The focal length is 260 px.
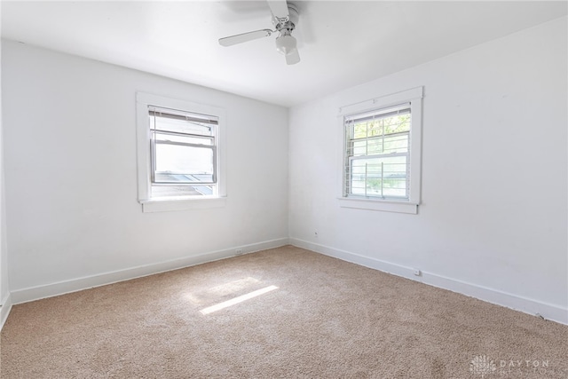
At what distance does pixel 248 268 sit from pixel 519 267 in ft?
9.20

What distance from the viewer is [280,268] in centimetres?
340

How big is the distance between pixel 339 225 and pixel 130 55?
3.28 m

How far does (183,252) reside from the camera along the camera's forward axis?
345 centimetres

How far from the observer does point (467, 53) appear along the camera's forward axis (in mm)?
2557

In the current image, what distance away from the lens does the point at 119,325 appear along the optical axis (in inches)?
81.8

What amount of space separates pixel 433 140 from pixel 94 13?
3.30m

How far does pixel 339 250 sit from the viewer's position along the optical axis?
3824mm

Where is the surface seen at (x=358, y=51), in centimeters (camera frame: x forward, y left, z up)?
(258, -73, 137)

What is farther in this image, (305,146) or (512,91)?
(305,146)

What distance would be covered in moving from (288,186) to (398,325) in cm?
292

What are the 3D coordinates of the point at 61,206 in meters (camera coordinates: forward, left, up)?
(2.63, 2.25, -0.17)

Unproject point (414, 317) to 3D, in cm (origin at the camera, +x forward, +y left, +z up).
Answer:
(219, -109, -108)

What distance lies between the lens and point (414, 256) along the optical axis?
9.91 feet

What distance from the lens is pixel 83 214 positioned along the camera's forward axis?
9.02 feet

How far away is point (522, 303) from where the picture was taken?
2.28m

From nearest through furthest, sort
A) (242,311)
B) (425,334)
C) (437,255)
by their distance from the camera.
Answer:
(425,334), (242,311), (437,255)

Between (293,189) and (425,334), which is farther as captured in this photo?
(293,189)

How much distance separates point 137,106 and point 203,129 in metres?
0.86

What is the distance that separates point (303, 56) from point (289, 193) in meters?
2.42

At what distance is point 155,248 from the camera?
3.23 metres

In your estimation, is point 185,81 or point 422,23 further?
point 185,81

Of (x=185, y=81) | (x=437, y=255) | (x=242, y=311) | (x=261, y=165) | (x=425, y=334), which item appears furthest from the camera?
(x=261, y=165)
